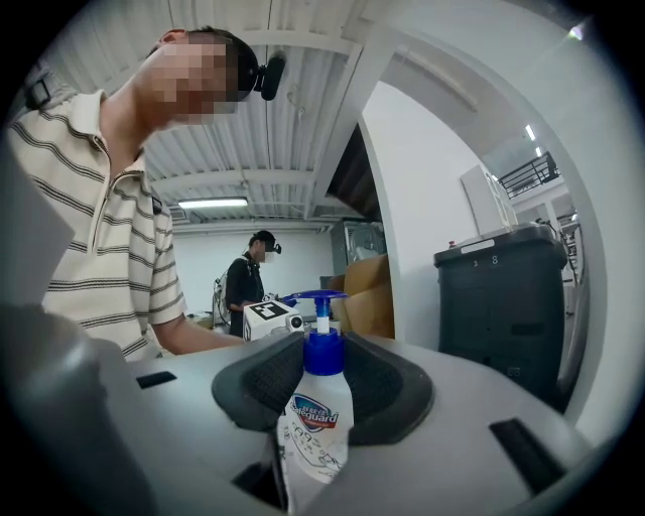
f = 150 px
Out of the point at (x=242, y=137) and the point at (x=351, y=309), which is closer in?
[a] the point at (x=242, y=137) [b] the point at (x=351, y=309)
[b] the point at (x=351, y=309)
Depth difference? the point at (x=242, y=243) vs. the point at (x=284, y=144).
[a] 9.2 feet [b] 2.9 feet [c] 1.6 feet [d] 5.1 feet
[d] 5.1 feet
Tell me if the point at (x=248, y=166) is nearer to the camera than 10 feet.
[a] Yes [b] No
[a] Yes
